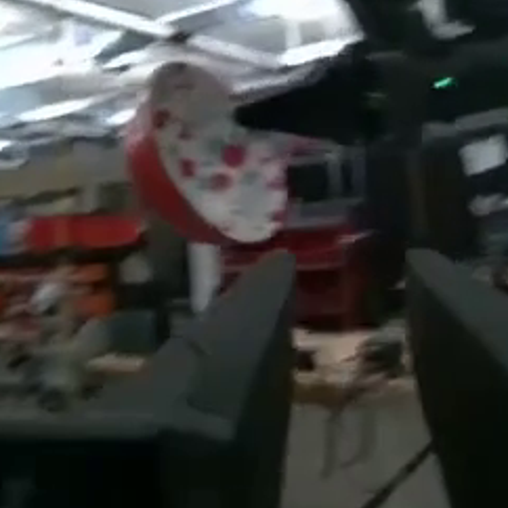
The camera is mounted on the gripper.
Hey, how wide's the red-flowered mini bowl in mm? Answer: 110 millimeters
